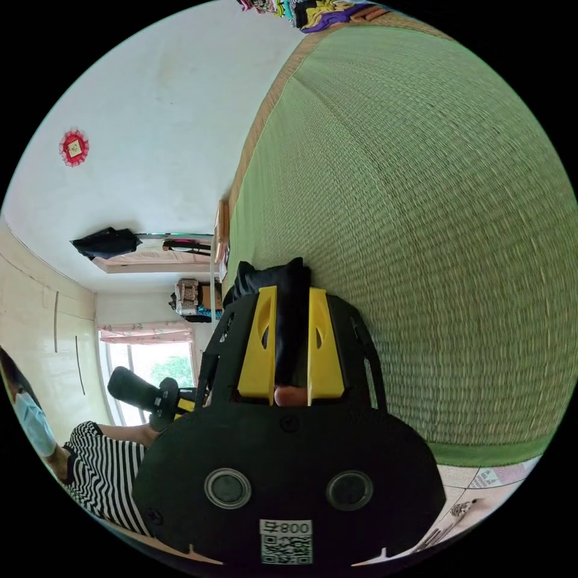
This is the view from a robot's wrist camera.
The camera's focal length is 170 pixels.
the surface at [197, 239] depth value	153 centimeters.
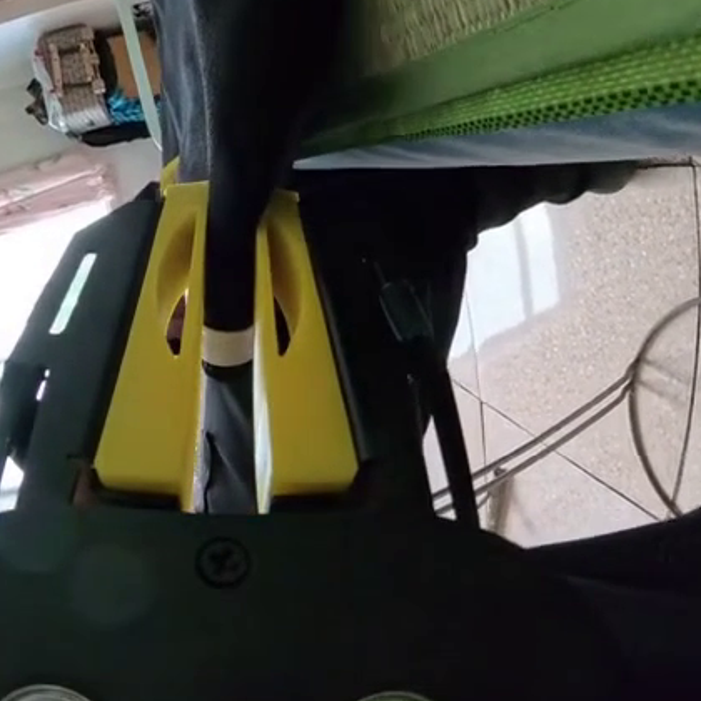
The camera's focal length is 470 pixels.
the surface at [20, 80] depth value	239 centimeters.
